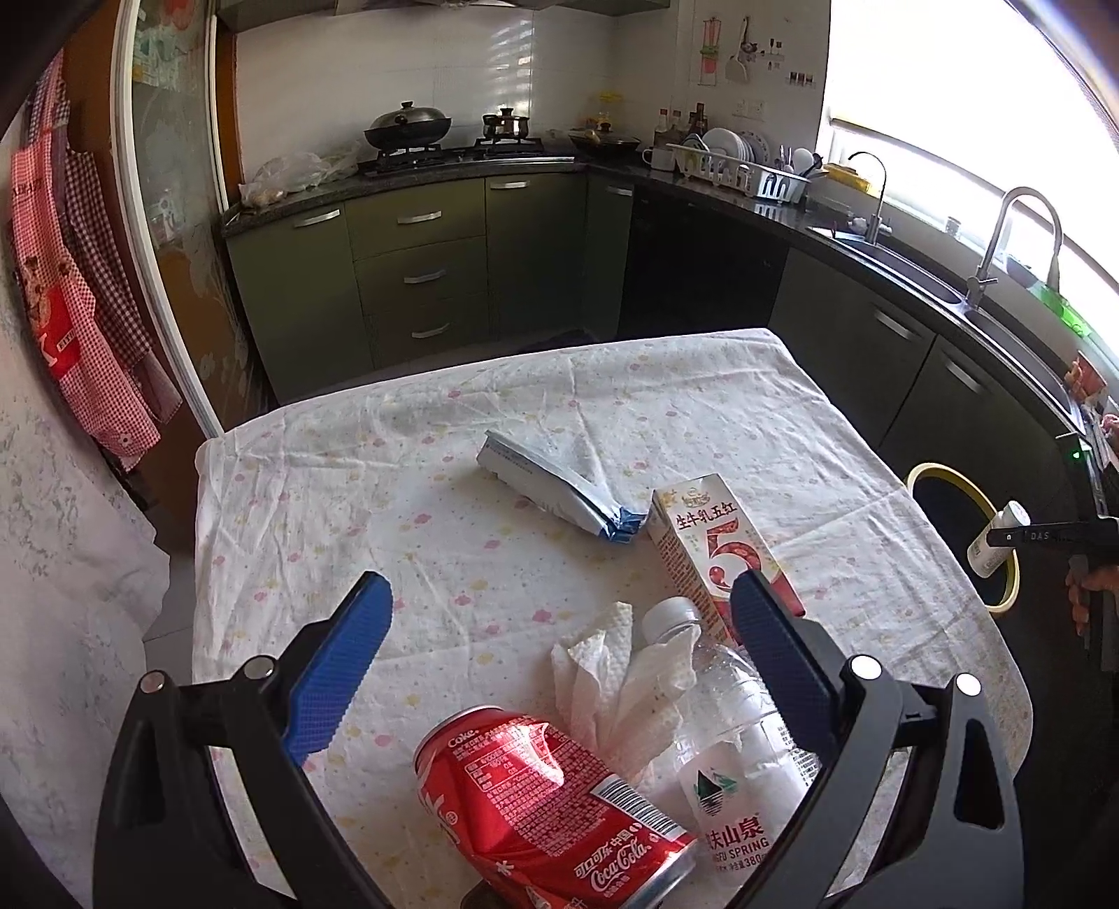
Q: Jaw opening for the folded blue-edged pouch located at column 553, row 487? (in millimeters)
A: Somewhere near 30mm.
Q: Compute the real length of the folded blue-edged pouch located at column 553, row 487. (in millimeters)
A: 123mm or so.
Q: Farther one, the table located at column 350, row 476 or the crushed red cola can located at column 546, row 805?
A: That would be the table.
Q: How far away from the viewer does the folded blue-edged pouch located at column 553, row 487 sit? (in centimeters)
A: Somewhere near 28.1cm.
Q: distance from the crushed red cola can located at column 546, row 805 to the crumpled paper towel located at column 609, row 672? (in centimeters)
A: It's about 8.0cm.
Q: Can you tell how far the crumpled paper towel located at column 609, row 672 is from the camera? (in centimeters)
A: Depth: 18.9cm.
